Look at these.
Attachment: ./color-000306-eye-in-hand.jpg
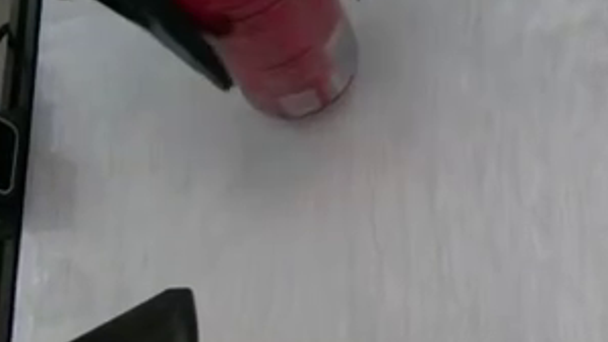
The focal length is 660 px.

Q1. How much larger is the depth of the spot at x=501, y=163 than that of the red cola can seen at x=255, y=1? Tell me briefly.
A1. Something like 5.2cm.

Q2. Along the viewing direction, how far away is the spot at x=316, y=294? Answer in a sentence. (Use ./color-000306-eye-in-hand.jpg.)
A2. I'd estimate 32.1cm.

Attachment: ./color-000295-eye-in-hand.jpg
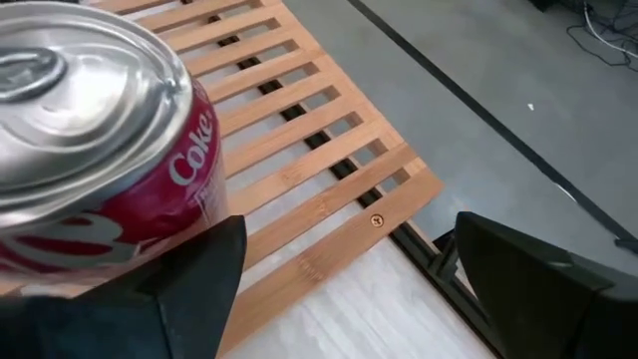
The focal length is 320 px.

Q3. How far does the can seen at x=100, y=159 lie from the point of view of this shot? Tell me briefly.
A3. 7.2cm or so.

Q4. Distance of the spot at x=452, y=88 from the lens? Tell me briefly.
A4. 168.0cm from the camera.

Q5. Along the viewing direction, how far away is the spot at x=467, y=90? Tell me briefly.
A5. About 169.2cm from the camera.

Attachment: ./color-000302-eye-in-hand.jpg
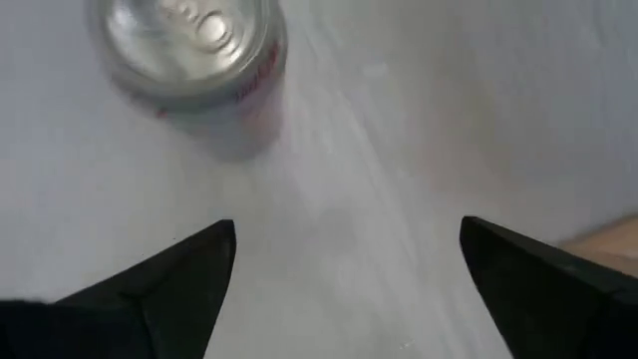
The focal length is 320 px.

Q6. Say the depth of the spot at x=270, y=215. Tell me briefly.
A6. 22.3cm or so.

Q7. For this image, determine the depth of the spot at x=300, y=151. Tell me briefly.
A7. Estimated at 22.8cm.

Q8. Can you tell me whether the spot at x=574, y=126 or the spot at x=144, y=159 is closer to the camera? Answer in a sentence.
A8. The spot at x=144, y=159 is closer.

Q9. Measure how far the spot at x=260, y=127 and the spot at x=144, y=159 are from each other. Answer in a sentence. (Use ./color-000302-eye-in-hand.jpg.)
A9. It comes to 7.9cm.

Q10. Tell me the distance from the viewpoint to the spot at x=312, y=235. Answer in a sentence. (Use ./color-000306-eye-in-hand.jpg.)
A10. That's 33.3cm.

